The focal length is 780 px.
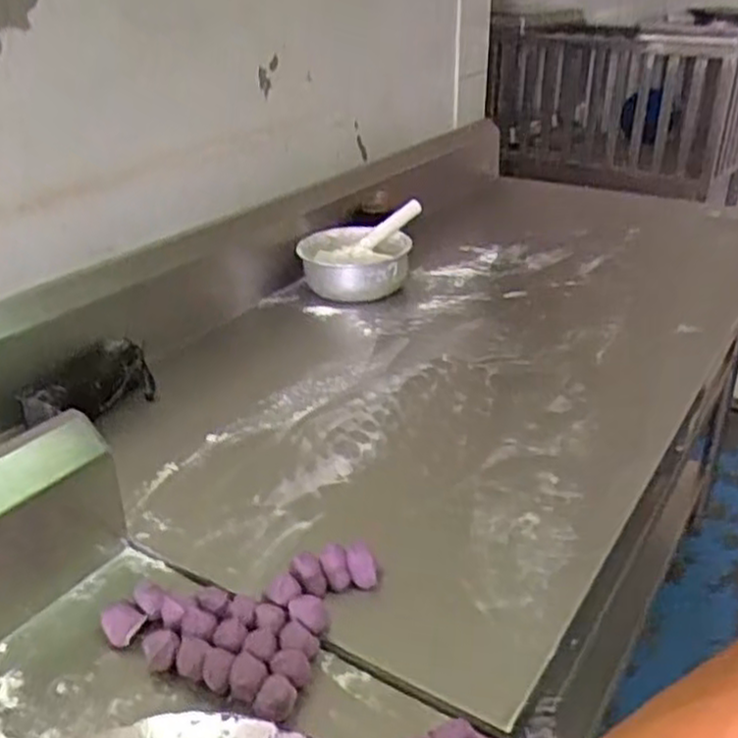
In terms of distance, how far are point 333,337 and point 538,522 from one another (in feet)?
1.97

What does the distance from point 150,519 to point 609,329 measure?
78.6cm

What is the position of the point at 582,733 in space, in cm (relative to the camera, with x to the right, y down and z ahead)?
(33.5, 57.2, 122.3)

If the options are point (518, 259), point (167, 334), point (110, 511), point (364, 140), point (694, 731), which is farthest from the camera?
point (364, 140)

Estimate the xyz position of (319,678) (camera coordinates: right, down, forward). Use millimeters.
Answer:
(-41, 257, 646)

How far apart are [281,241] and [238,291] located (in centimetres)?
11.7

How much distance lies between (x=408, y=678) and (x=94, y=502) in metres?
0.35

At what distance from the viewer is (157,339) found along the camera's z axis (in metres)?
1.33

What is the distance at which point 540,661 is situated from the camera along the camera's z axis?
2.117 feet

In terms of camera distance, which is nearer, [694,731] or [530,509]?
[694,731]

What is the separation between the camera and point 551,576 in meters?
0.74

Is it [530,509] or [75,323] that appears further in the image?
[75,323]

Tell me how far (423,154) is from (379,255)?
45.3cm

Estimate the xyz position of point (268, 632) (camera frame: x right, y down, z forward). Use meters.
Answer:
(-0.084, 0.220, 0.651)

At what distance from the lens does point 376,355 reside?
45.44 inches

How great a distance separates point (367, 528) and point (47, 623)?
0.31 m

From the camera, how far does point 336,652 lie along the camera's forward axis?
26.23 inches

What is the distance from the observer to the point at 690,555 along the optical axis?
2148mm

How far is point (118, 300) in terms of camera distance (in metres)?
1.23

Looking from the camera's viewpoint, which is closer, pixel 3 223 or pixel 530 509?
pixel 530 509

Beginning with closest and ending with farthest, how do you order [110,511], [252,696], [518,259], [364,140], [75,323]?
[252,696]
[110,511]
[75,323]
[518,259]
[364,140]

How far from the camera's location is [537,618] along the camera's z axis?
69.1 centimetres

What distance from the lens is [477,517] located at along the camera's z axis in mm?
814
